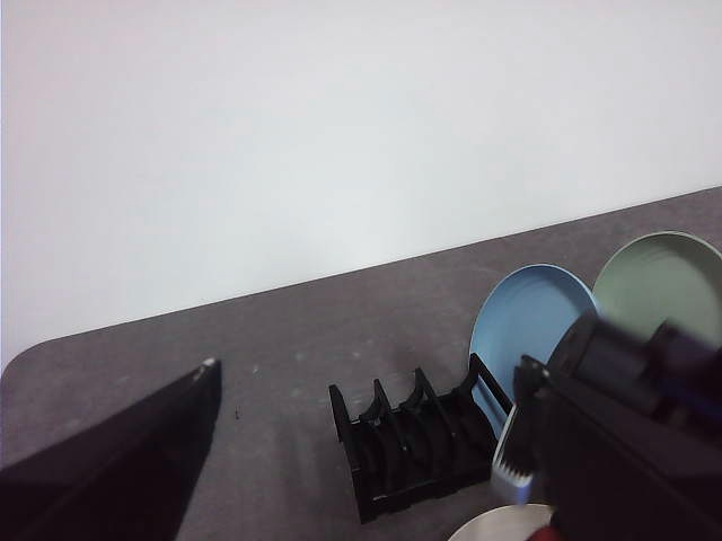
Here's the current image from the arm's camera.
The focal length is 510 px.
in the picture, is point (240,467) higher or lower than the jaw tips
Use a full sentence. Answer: In the picture, point (240,467) appears lower than the jaw tips.
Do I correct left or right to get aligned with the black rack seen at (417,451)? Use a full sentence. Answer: In this image, the black rack seen at (417,451) sits on the gripper's right.
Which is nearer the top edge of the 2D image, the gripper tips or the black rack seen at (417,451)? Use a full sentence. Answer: The gripper tips are nearer the top of the 2D image than the black rack seen at (417,451).
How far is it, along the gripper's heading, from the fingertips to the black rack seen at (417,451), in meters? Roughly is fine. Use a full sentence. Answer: The fingertips would come level with the black rack seen at (417,451) after a forward move of 0.33 meters.
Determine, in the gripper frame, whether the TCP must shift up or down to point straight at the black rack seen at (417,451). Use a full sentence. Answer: In the gripper frame, pointing straight at the black rack seen at (417,451) requires the gripper to move down.
